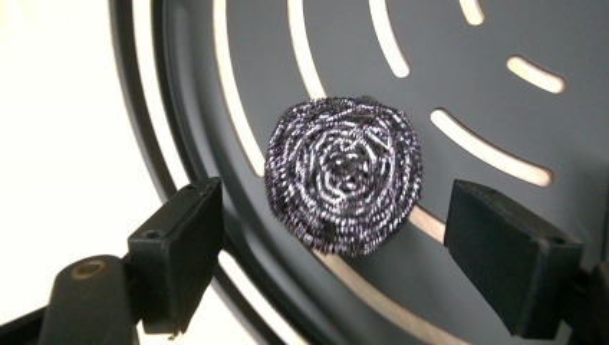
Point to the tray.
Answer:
(487, 86)

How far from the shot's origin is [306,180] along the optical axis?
0.356ft

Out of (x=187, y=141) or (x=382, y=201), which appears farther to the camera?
(x=187, y=141)

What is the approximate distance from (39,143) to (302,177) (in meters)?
0.163

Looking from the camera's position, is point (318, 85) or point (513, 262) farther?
point (318, 85)

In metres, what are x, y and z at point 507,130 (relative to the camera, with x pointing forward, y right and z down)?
(0.137, 0.090, -0.019)

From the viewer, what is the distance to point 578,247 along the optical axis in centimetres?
6.0

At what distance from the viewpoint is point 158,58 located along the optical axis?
166 millimetres

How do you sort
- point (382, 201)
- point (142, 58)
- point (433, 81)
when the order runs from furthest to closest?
point (142, 58) > point (433, 81) > point (382, 201)

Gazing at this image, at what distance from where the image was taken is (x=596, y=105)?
0.131 metres

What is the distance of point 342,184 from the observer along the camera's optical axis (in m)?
0.105

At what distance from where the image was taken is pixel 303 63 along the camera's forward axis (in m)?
0.154

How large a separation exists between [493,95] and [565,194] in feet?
0.169

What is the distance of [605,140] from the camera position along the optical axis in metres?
0.130

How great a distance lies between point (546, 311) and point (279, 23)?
15.3cm

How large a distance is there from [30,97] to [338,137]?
18.6 cm

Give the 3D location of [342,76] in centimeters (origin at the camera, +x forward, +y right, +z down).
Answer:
(15.1, 1.9, -4.6)

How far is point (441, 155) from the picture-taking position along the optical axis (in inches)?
5.51
